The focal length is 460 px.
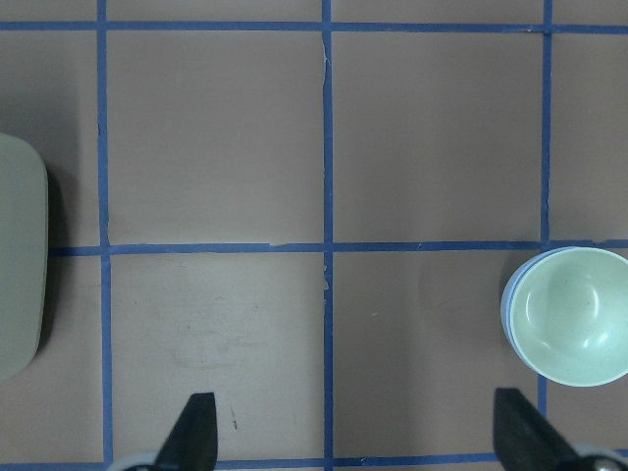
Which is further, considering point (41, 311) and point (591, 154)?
point (591, 154)

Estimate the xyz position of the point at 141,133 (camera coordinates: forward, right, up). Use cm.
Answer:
(47.7, -18.7, 10.4)

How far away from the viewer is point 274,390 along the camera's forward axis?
1.649ft

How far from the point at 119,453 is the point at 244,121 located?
15.23 inches

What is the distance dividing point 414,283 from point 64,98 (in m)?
0.41

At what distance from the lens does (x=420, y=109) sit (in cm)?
48.6

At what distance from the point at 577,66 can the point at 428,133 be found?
0.17m

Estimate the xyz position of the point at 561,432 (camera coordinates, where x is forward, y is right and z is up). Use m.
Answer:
(0.518, 0.271, -0.225)

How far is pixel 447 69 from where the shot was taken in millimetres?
483

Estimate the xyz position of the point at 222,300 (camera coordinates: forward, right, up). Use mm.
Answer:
(493, -107, -72)

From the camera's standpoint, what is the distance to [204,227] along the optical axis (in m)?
0.49

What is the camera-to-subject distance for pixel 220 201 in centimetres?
48.6

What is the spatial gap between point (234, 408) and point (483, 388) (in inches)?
10.93

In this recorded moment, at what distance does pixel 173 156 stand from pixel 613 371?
1.649ft

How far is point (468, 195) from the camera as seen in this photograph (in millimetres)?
496

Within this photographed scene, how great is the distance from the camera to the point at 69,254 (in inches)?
18.99

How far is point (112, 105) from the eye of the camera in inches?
18.62

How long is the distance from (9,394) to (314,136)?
43.0 cm

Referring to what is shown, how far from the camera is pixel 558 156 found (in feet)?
1.63
